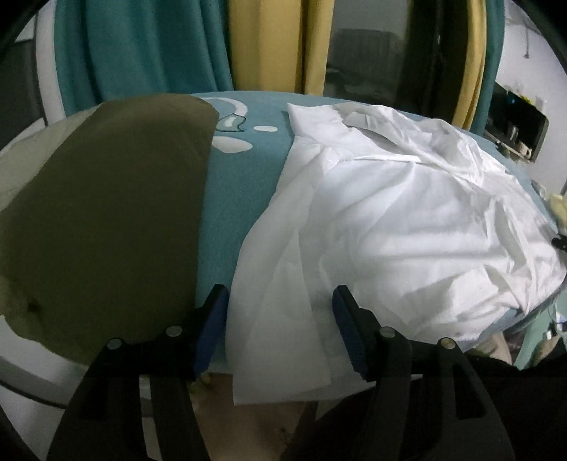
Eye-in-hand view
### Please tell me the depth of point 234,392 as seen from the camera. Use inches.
3.5 in

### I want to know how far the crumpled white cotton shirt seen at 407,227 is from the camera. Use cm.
15.5 cm

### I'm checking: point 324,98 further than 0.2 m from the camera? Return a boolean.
true

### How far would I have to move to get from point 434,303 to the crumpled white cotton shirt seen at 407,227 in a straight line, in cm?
6.7 cm

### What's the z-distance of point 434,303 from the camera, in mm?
110 mm

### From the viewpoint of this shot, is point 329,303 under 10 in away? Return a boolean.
true

